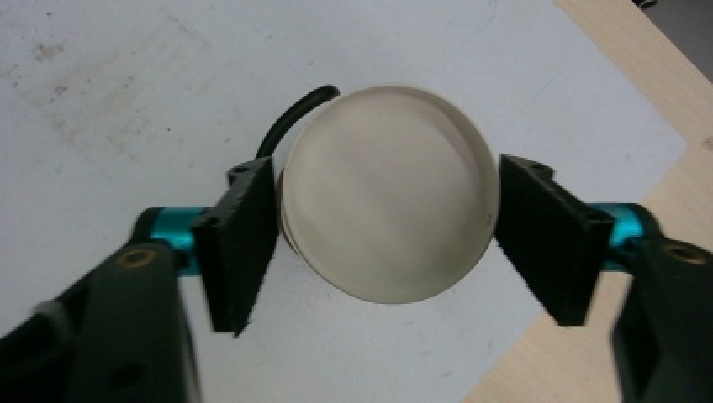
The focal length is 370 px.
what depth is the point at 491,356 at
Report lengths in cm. Approximately 28.6 cm
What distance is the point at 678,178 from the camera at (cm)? Approximately 31.2 cm
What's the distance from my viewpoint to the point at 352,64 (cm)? Approximately 29.0 cm
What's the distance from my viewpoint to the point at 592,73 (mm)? Approximately 307 mm
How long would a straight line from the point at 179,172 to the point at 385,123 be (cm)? Approximately 22.4 cm
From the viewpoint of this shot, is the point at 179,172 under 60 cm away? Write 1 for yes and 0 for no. 1
